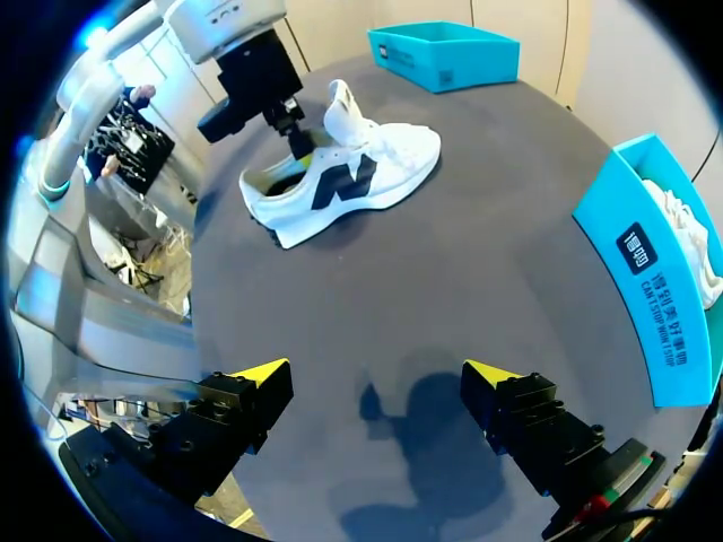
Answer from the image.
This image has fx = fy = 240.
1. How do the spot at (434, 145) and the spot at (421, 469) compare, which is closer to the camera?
The spot at (421, 469) is the nearer one.
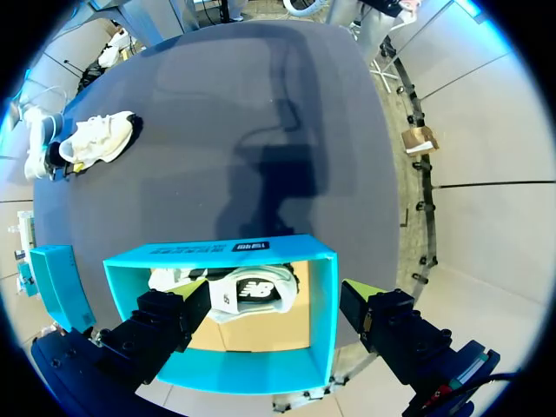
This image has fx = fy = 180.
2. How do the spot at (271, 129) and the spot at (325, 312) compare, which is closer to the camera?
The spot at (325, 312) is the nearer one.
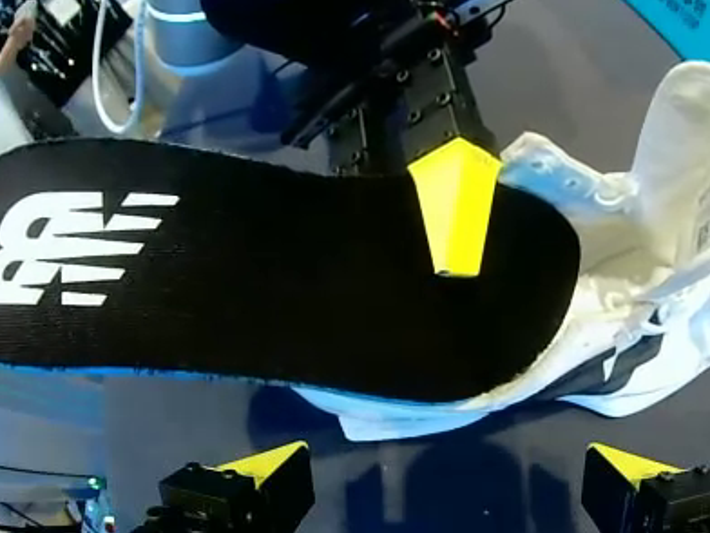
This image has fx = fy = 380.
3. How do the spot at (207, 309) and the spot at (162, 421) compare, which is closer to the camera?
The spot at (207, 309) is the nearer one.
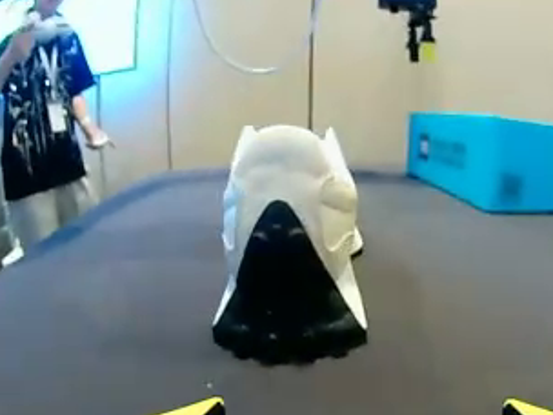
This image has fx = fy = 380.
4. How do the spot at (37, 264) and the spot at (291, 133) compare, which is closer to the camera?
The spot at (291, 133) is the nearer one.
